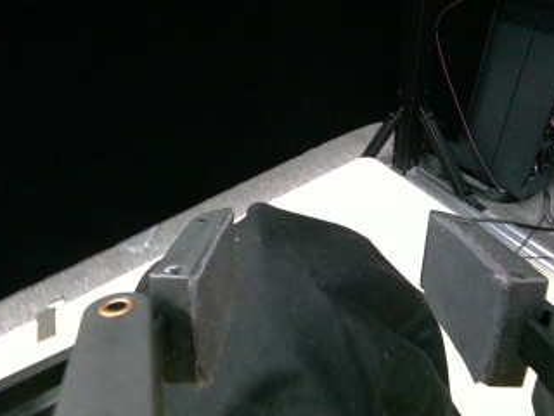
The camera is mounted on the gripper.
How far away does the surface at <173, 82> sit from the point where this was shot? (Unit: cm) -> 103.7 cm.
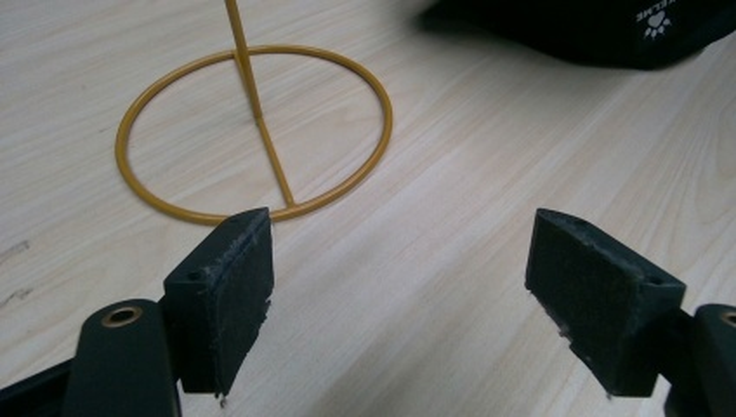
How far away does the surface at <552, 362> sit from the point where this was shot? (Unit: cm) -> 14.5 cm.
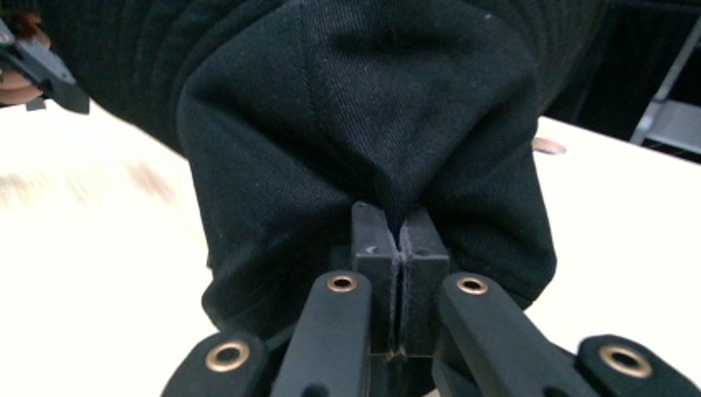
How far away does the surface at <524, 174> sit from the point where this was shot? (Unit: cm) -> 9.2 cm.
